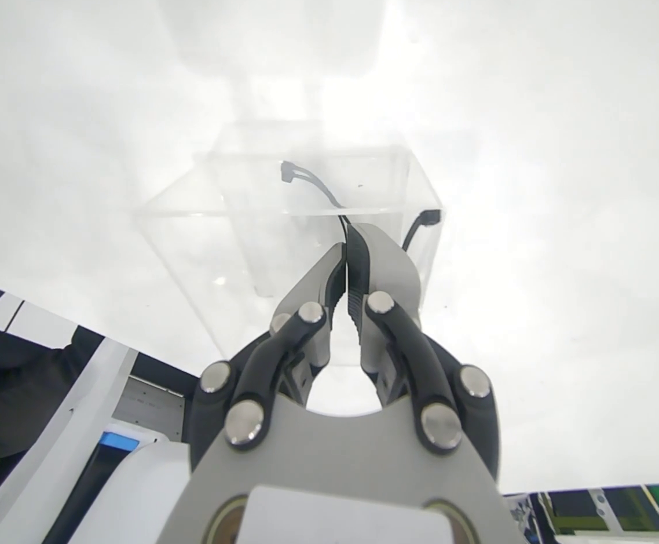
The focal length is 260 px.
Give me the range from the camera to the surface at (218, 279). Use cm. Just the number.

16.7

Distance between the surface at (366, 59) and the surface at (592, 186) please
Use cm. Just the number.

11.2

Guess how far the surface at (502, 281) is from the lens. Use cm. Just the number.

14.7

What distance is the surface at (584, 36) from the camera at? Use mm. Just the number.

69

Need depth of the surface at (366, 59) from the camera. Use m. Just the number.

0.080

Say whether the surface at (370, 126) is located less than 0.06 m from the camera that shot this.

No.

